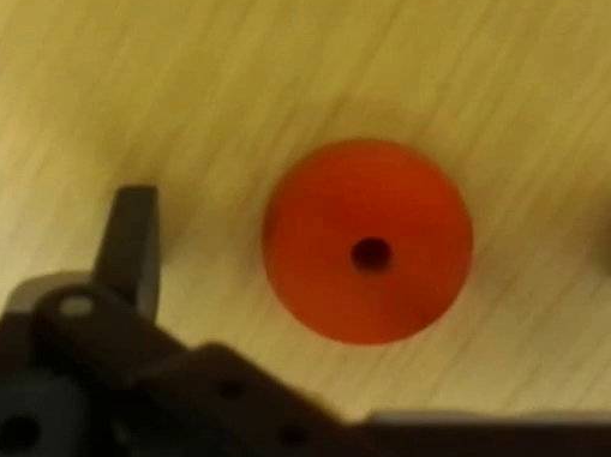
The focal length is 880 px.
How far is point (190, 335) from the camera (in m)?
0.170
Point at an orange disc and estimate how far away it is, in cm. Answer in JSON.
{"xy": [367, 222], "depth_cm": 15.2}
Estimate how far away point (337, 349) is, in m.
0.170
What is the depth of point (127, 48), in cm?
15.6
